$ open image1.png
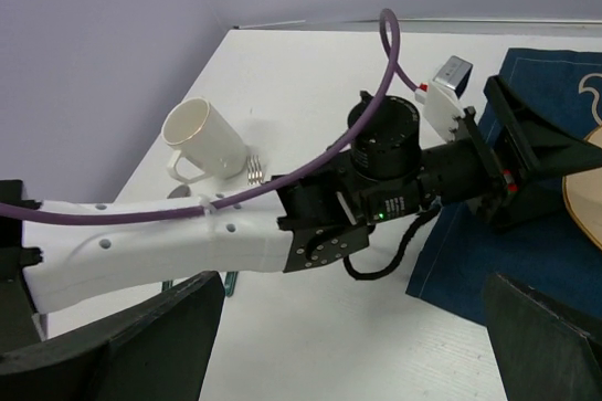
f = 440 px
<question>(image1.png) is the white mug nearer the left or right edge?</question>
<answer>left</answer>
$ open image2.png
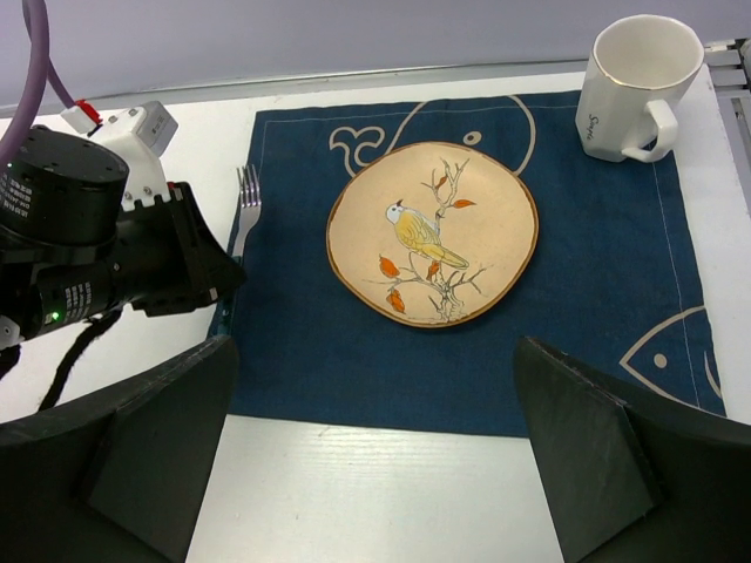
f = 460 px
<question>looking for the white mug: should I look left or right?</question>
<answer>right</answer>
